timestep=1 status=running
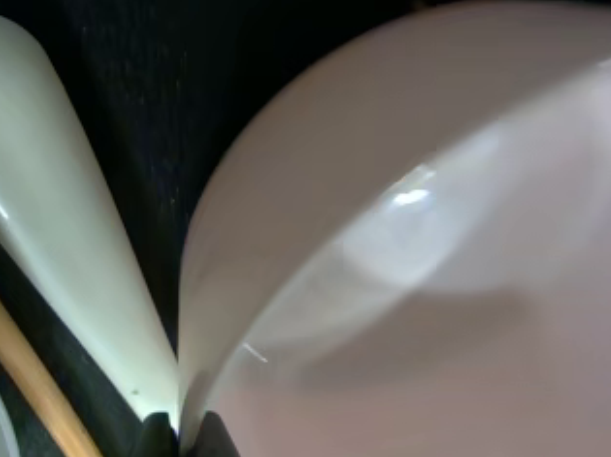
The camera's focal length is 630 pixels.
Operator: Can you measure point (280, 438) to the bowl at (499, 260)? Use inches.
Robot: About 2.4 inches.
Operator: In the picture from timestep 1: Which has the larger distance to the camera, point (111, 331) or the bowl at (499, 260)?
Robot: The bowl at (499, 260).
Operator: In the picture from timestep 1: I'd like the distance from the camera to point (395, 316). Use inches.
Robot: About 5.7 inches.
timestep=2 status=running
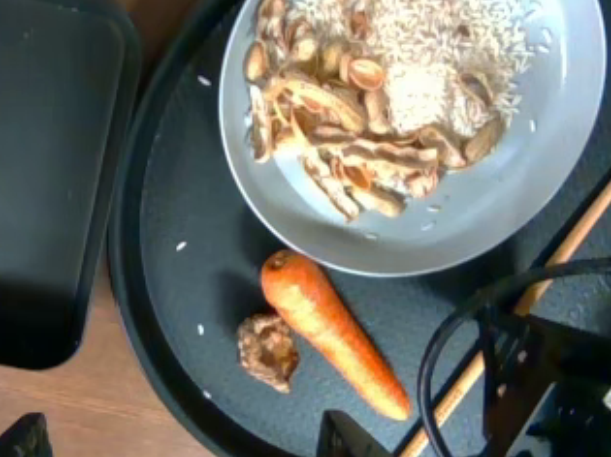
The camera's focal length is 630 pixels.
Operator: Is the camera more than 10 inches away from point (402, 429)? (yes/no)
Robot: Yes.
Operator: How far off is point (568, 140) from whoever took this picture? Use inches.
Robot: About 13.3 inches.
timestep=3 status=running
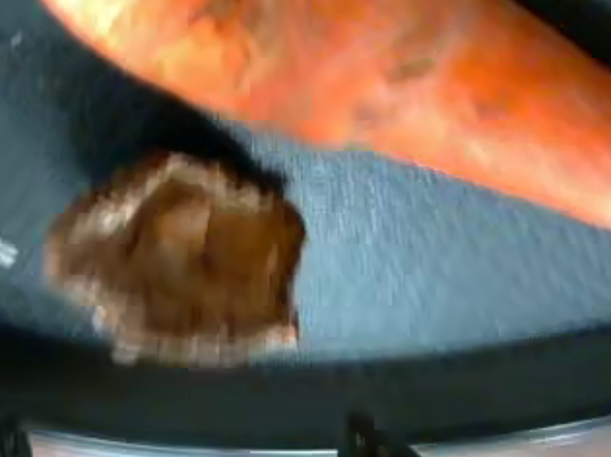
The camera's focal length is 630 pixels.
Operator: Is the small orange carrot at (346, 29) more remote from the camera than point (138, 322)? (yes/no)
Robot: No.
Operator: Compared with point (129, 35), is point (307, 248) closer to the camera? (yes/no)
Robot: No.
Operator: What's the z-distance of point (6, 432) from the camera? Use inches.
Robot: About 3.1 inches.
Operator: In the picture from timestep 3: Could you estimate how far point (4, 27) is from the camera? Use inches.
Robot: About 3.4 inches.
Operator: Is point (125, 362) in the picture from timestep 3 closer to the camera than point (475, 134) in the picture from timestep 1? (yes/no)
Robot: No.
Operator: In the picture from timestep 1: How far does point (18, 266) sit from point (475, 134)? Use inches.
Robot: About 3.1 inches.
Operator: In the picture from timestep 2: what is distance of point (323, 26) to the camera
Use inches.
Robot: About 11.8 inches.
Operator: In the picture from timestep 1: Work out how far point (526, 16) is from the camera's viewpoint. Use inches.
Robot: About 4.0 inches.
